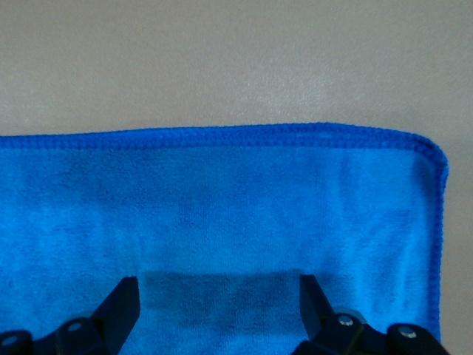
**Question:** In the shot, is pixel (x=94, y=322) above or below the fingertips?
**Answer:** below

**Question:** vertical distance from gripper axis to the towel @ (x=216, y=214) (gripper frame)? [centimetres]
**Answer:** 4.4 cm up

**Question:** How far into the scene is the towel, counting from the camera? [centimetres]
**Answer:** 14.3 cm

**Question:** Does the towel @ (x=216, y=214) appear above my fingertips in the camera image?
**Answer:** yes

